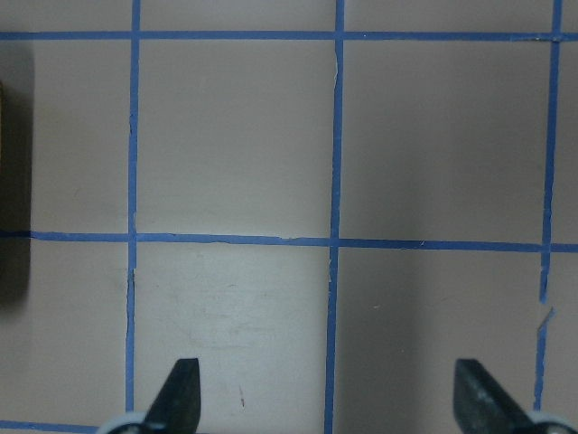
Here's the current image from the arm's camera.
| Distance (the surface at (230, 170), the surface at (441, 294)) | 28.3 cm |
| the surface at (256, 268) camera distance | 49.9 cm |
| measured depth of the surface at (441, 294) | 49.1 cm |
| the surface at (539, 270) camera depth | 48.3 cm |
